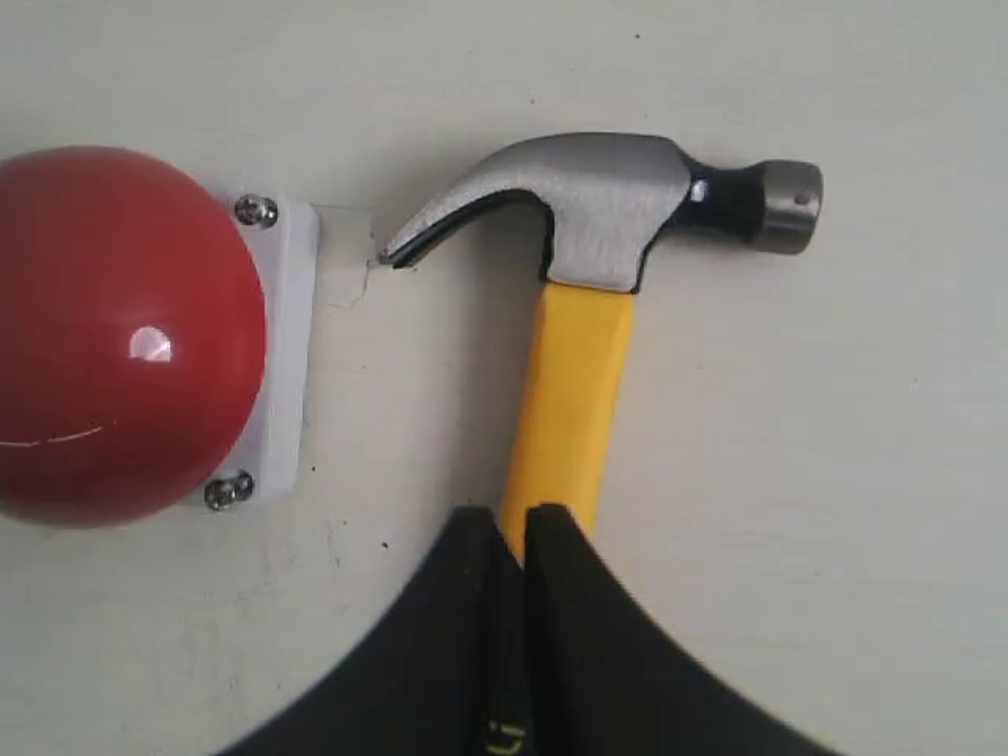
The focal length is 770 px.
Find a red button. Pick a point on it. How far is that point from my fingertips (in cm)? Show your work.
Where the fingertips would meet: pixel (511, 565), depth: about 12.0 cm
Red button: pixel (134, 311), depth: about 17.5 cm
Ahead = object depth - fingertip depth = 17.5 - 12.0 = 5.5 cm
Right of the fingertips: about -8.4 cm
Down from the fingertips: about -4.2 cm
Total distance = sqrt(ahead^2 + right^2 + down^2) = sqrt(5.5^2 + (-8.4)^2 + (-4.2)^2) = 10.9 cm
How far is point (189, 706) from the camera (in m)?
0.24
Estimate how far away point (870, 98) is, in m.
0.21
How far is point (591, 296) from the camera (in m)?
0.20
